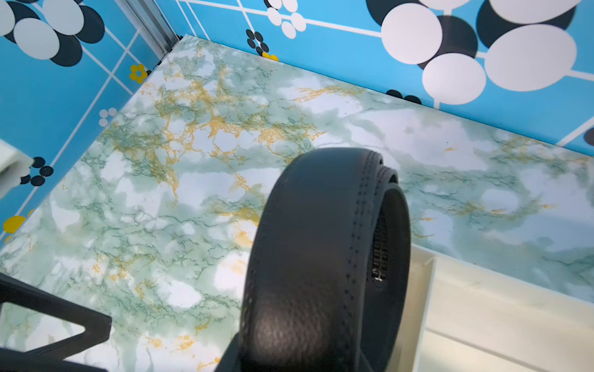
Depth reading at pixel (573, 47)? Roughly is fine. Tell me briefly.
=> Depth: 21 cm.
Say the depth of pixel (166, 111). Roughly is fine. Answer in a sentence.
=> Pixel (166, 111) sits about 39 cm away.
How far back from the lens is pixel (92, 118)? Roughly is fine. Answer in a sentence.
=> The camera is 46 cm from pixel (92, 118).
From where the camera is, is pixel (122, 190) the more distant one compared to pixel (591, 71)? Answer yes or no.
=> yes
